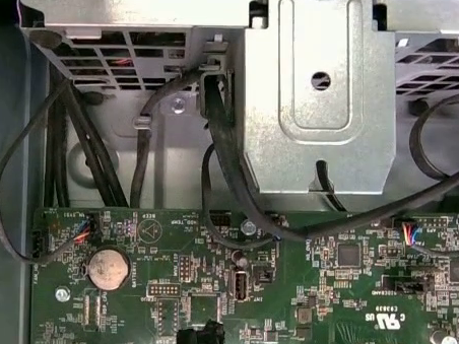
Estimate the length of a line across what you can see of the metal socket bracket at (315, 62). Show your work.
Physical size ≈ 4.8 cm
Endpoints: (245, 62), (393, 62)
Size in pixels = 393 − 245 = 148 px
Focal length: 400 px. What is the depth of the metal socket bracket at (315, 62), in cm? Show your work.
Distance = focal length × physical size ÷ size in pixels = 400 × 4.8 ÷ 148 = 13.0 cm
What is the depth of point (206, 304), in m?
0.21
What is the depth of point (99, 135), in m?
0.22
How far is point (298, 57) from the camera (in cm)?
12.8
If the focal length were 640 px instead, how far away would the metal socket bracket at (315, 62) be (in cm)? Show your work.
Distance = focal length × physical size ÷ size in pixels = 640 × 4.8 ÷ 148 = 20.8 cm
